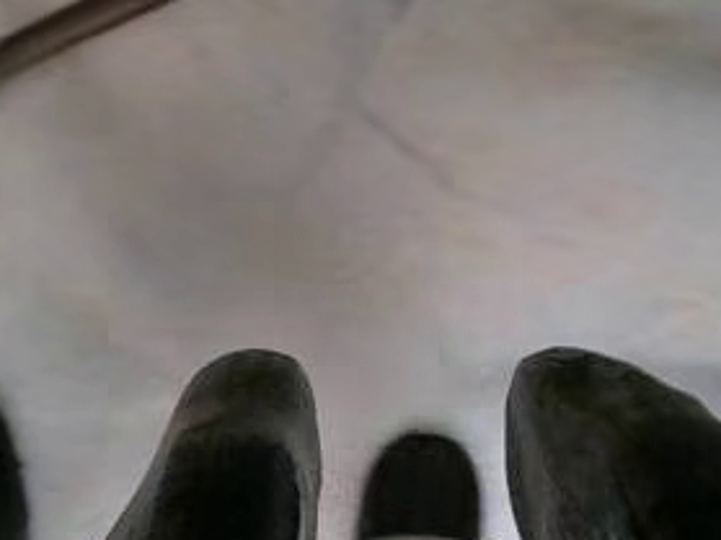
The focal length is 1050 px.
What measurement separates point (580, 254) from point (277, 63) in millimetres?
214

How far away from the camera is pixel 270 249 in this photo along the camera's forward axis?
24.83 inches

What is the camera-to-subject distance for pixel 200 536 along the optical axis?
0.065m

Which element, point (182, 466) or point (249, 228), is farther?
point (249, 228)

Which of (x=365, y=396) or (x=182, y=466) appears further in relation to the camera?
(x=365, y=396)

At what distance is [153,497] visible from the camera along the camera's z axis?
7.0 cm

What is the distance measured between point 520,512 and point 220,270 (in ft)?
1.778

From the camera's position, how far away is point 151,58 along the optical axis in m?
0.645

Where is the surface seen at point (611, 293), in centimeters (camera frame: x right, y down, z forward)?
(14.5, 1.4, 61.7)

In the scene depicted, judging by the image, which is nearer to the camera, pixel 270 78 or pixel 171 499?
pixel 171 499

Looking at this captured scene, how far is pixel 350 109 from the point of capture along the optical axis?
0.634 m

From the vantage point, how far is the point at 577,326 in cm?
61.7

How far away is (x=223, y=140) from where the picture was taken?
2.091ft

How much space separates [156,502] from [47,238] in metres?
0.599

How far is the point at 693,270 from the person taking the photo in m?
0.617

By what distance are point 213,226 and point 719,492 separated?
22.69 inches

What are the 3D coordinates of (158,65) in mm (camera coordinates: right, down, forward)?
(-125, -126, 644)

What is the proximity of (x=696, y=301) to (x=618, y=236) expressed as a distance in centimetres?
5.7

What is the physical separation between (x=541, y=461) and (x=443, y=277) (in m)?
0.536

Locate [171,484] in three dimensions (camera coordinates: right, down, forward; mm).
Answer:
(-13, 15, 71)

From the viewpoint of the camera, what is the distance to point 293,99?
0.637 meters
